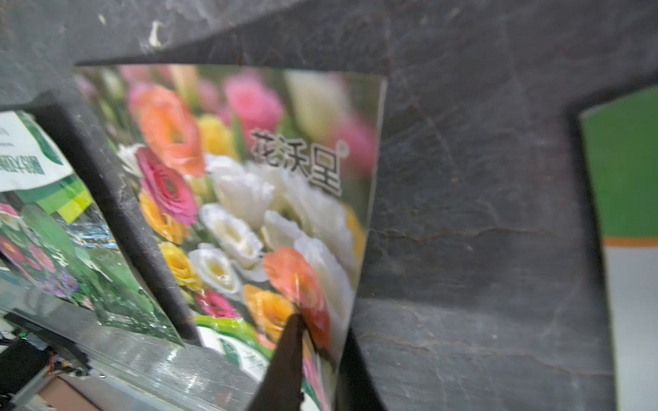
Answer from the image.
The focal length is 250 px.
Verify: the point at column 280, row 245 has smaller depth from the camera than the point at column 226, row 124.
no
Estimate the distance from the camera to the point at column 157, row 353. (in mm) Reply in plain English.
The z-distance from the camera to the point at column 157, row 353 is 235 mm.
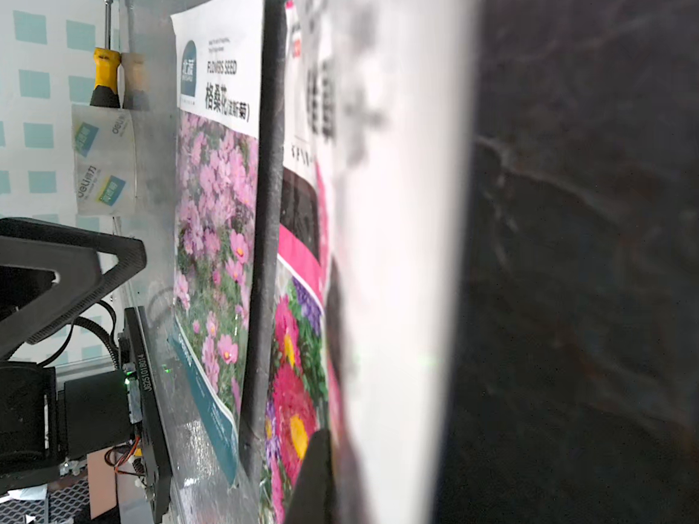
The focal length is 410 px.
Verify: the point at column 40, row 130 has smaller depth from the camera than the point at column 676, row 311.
no
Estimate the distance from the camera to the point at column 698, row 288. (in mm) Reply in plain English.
The z-distance from the camera to the point at column 698, row 288 is 44 mm.
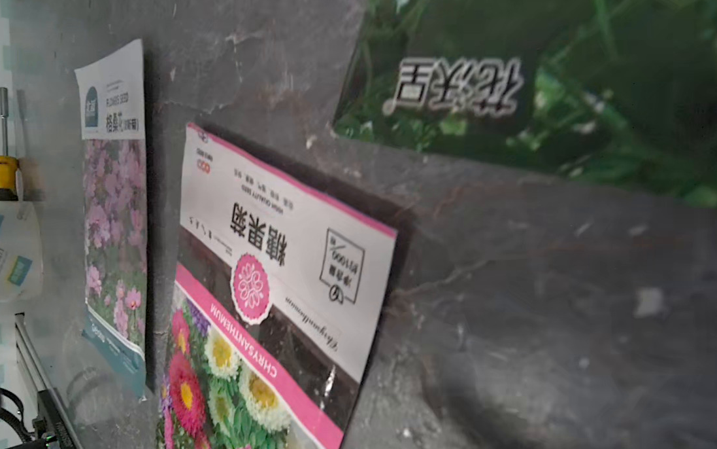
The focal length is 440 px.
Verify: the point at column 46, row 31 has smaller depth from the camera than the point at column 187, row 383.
no
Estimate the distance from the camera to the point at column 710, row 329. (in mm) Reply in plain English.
The z-distance from the camera to the point at column 710, row 329 is 74 mm.
